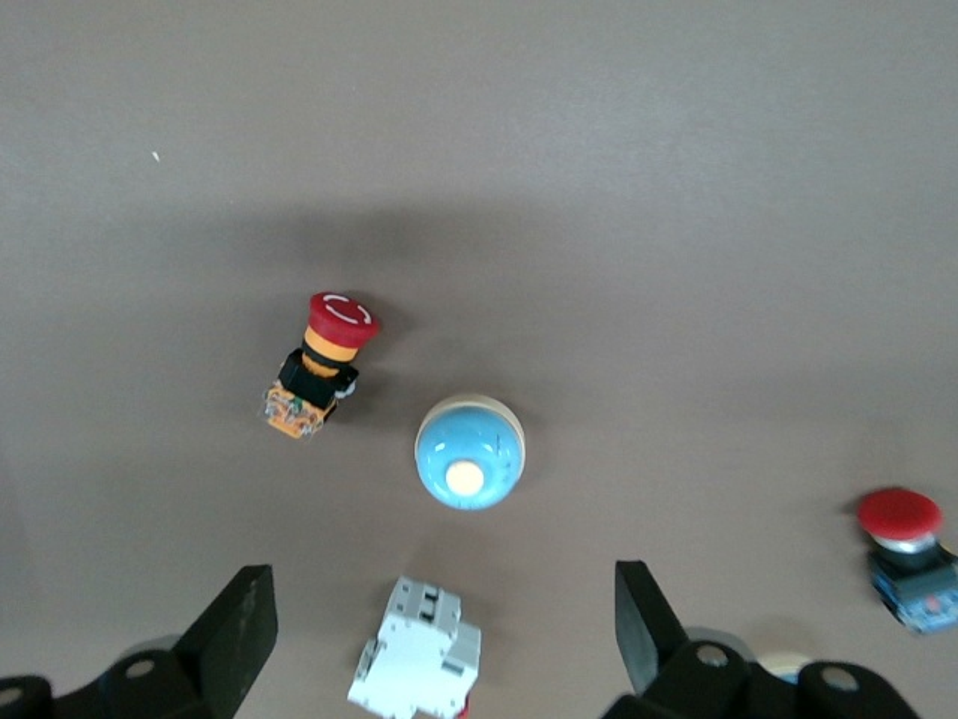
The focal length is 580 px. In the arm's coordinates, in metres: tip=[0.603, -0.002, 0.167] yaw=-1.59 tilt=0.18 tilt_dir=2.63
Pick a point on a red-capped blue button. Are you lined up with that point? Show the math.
Red-capped blue button: at (904, 556)
Spot straight below the gripper: (485, 384)
Error right in the picture ≈ 0.234 m
Error up in the picture ≈ -0.089 m
Picture right, in the arm's axes = (cos(yaw), sin(yaw)) = (cos(-1.59), sin(-1.59)) = (-0.019, -1.000)
Picture up, in the arm's axes = (-sin(yaw), cos(yaw)) = (1.000, -0.019)
Move = error right × picture right + error up × picture up = 0.234 × (-0.019, -1.000) + (-0.089) × (1.000, -0.019) = (-0.093, -0.232) m
Goal = tip + move = (0.603, -0.002) + (-0.093, -0.232) = (0.510, -0.234) m
Length of the move = √((-0.093)² + (-0.232)²) = 0.250 m
Lined up (within 0.02 m)? 0.250 ≥ 0.02, so no
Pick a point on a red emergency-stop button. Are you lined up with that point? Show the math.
Red emergency-stop button: at (319, 382)
Spot straight below the gripper: (485, 384)
Error right in the picture ≈ -0.086 m
Error up in the picture ≈ 0.008 m
Picture right, in the arm's axes = (cos(yaw), sin(yaw)) = (cos(-1.59), sin(-1.59)) = (-0.019, -1.000)
Picture up, in the arm's axes = (-sin(yaw), cos(yaw)) = (1.000, -0.019)
Move = error right × picture right + error up × picture up = -0.086 × (-0.019, -1.000) + 0.008 × (1.000, -0.019) = (0.010, 0.086) m
Goal = tip + move = (0.603, -0.002) + (0.010, 0.086) = (0.613, 0.084) m
Length of the move = √(0.010² + 0.086²) = 0.087 m
Lined up (within 0.02 m)? 0.087 ≥ 0.02, so no
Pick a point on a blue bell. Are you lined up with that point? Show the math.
Blue bell: at (470, 453)
Spot straight below the gripper: (485, 384)
Error right in the picture ≈ -0.005 m
Error up in the picture ≈ -0.026 m
Picture right, in the arm's axes = (cos(yaw), sin(yaw)) = (cos(-1.59), sin(-1.59)) = (-0.019, -1.000)
Picture up, in the arm's axes = (-sin(yaw), cos(yaw)) = (1.000, -0.019)
Move = error right × picture right + error up × picture up = -0.005 × (-0.019, -1.000) + (-0.026) × (1.000, -0.019) = (-0.026, 0.005) m
Goal = tip + move = (0.603, -0.002) + (-0.026, 0.005) = (0.577, 0.003) m
Length of the move = √((-0.026)² + 0.005²) = 0.026 m
Lined up (within 0.02 m)? 0.026 ≥ 0.02, so no
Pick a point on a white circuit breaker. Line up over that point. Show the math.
White circuit breaker: at (421, 652)
Spot straight below the gripper: (485, 384)
Error right in the picture ≈ -0.038 m
Error up in the picture ≈ -0.160 m
Picture right, in the arm's axes = (cos(yaw), sin(yaw)) = (cos(-1.59), sin(-1.59)) = (-0.019, -1.000)
Picture up, in the arm's axes = (-sin(yaw), cos(yaw)) = (1.000, -0.019)
Move = error right × picture right + error up × picture up = -0.038 × (-0.019, -1.000) + (-0.160) × (1.000, -0.019) = (-0.159, 0.041) m
Goal = tip + move = (0.603, -0.002) + (-0.159, 0.041) = (0.444, 0.039) m
Length of the move = √((-0.159)² + 0.041²) = 0.164 m
Lined up before the move (within 0.02 m)? 0.164 ≥ 0.02, so no
